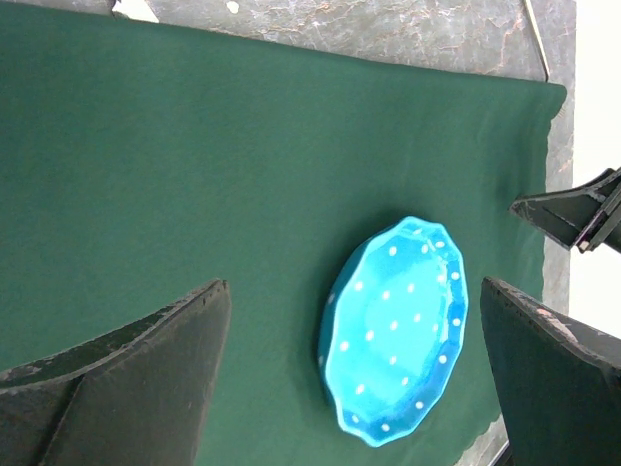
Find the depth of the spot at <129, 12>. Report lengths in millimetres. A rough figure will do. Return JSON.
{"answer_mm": 228}
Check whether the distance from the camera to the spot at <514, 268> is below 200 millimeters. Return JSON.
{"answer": false}
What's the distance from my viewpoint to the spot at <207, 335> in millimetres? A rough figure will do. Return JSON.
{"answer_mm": 132}
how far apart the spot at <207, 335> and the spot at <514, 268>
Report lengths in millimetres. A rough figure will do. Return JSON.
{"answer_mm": 520}
